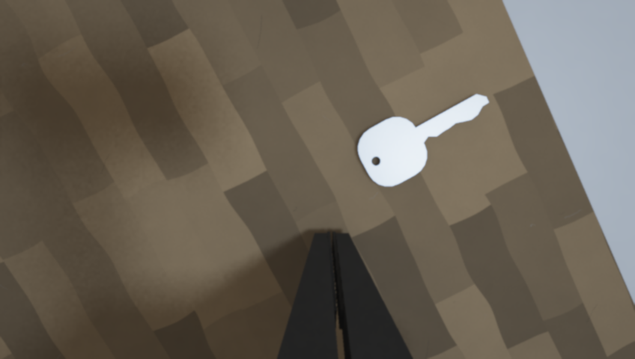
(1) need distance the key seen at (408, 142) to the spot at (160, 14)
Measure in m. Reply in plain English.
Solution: About 0.11 m.
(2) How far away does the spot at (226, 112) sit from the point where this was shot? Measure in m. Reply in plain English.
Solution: It's about 0.15 m away.
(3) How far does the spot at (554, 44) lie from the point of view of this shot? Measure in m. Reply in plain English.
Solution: I'd say 0.15 m.
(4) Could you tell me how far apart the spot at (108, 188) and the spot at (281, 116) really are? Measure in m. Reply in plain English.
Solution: ~0.08 m
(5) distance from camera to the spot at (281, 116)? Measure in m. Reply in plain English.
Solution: 0.15 m or so.
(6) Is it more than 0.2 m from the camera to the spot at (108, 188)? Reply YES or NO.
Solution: NO
